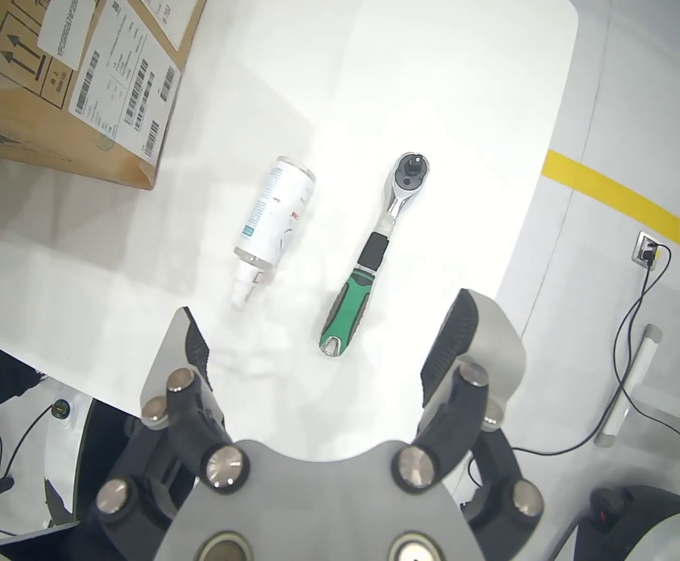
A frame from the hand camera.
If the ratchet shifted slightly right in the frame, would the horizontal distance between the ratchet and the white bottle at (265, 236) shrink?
No.
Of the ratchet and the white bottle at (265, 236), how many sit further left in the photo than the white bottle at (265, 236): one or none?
None.
